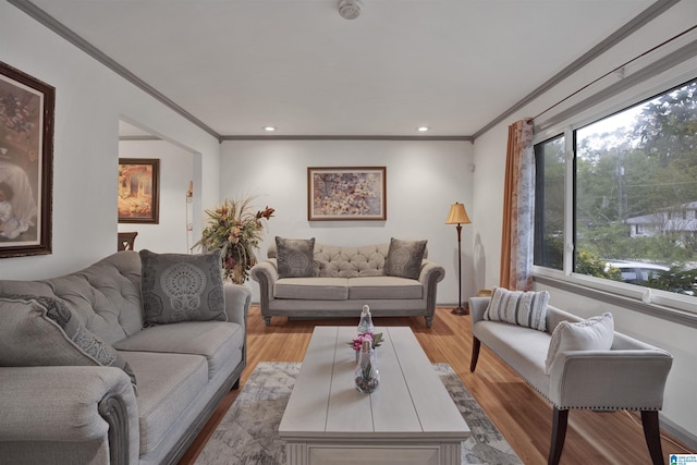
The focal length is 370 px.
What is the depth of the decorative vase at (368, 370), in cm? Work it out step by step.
Endpoints: (367, 340), (367, 393)
Real size ≈ 24.5 cm
Size in the image = 393 - 340 = 53 px
Depth = focal length * real size / size in the image = 370 * 24.5 / 53 = 171.0 cm
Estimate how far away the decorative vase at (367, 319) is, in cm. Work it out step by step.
Endpoints: (364, 304), (366, 333)
Real size ≈ 18.7 cm
Size in the image = sqrt((366 - 364)^2 + (333 - 304)^2) = 29 px
Depth = focal length * real size / size in the image = 370 * 18.7 / 29 = 238.6 cm
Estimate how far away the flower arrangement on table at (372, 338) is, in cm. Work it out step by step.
Endpoints: (349, 344), (383, 339)
Real size ≈ 17.3 cm
Size in the image = sqrt((383 - 349)^2 + (344 - 339)^2) = 34 px
Depth = focal length * real size / size in the image = 370 * 17.3 / 34 = 188.3 cm
